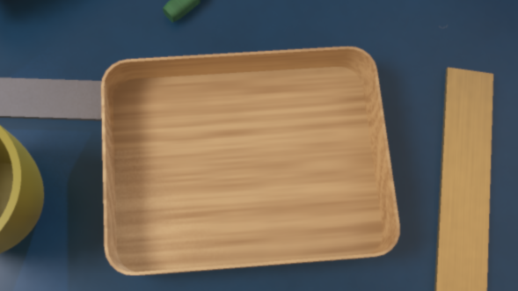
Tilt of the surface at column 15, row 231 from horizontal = 86 degrees
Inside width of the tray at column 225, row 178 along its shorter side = 12.7 cm
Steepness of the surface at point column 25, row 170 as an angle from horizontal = 89 degrees
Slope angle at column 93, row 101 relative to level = 0 degrees
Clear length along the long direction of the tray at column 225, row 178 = 16.7 cm
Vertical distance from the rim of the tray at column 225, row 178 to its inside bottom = 2.9 cm
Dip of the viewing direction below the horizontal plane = 75 degrees
